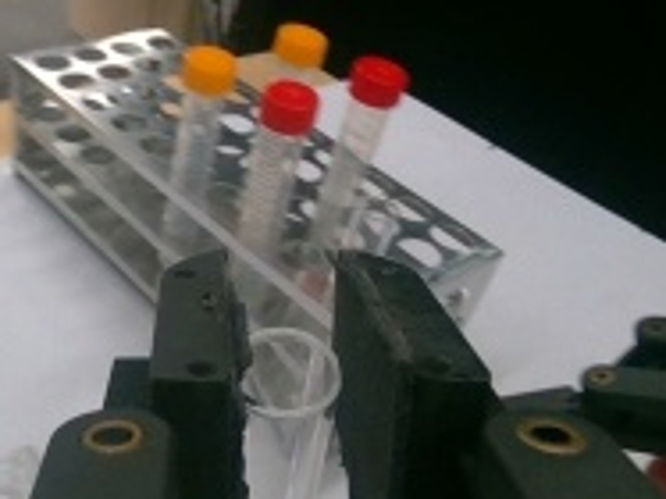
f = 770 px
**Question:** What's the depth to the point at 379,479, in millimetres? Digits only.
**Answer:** 83

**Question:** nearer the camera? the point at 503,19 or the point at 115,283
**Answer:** point at 115,283

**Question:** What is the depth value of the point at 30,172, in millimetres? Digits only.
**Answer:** 408

